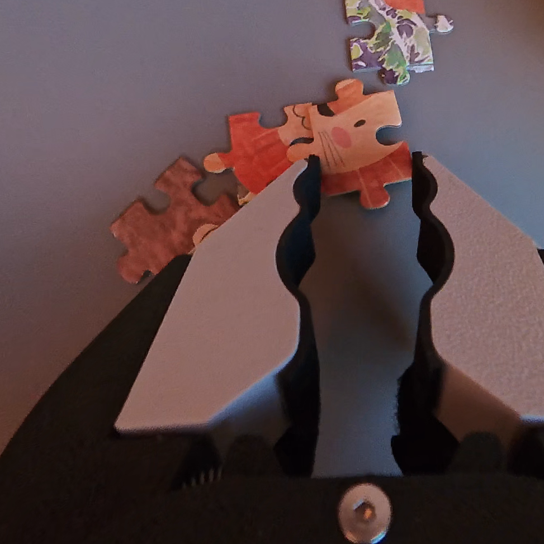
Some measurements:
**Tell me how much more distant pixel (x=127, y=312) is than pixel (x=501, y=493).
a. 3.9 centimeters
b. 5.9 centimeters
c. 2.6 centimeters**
a

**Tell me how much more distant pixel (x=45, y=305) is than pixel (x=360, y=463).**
2.7 centimeters.

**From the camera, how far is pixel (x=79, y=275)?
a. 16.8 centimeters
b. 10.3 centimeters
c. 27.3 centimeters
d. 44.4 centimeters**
a

